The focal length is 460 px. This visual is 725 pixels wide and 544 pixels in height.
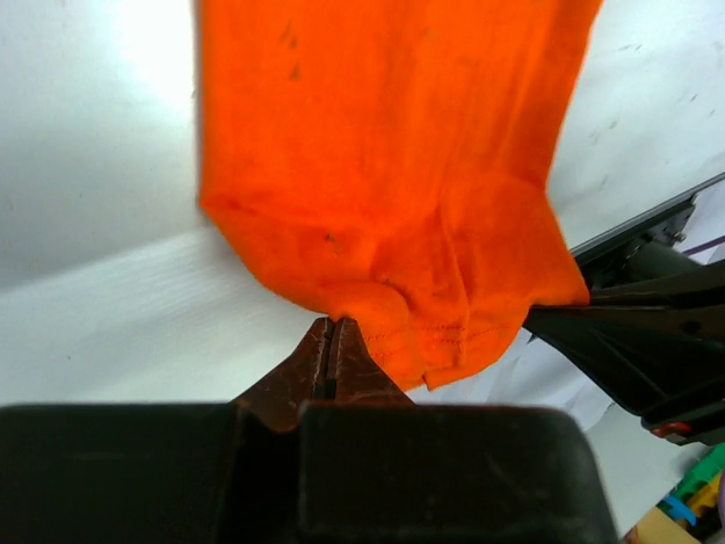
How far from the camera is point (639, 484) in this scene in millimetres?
2454

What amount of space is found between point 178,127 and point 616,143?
0.301m

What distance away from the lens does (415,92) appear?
0.194 m

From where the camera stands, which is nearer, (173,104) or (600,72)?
(173,104)

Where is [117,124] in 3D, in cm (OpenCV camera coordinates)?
(-7.6, -4.6, 13.9)

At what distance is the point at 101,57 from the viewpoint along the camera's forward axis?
127 millimetres

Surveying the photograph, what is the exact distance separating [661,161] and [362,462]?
450 mm

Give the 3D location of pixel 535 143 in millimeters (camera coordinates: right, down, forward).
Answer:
(95, -71, 252)

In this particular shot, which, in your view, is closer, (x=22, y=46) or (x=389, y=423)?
(x=389, y=423)

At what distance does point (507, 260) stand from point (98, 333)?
0.195 meters

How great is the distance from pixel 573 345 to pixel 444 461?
247 mm

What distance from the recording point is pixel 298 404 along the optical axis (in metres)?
0.079

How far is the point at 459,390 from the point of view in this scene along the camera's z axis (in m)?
0.428

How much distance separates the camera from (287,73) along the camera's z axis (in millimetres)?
160

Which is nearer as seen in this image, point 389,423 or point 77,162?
point 389,423

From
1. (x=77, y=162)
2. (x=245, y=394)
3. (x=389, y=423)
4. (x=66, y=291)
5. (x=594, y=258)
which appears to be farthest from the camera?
(x=594, y=258)

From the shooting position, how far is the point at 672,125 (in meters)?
0.360

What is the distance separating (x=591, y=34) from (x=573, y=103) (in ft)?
0.125

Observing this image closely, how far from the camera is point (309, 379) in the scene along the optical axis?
9.2 centimetres

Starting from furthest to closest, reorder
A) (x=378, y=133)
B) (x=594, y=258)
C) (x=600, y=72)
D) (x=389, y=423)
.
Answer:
1. (x=594, y=258)
2. (x=600, y=72)
3. (x=378, y=133)
4. (x=389, y=423)

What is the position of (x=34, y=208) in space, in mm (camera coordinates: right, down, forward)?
(-102, -20, 139)

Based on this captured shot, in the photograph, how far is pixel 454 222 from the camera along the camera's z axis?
24.6cm

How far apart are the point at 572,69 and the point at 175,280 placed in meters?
0.219
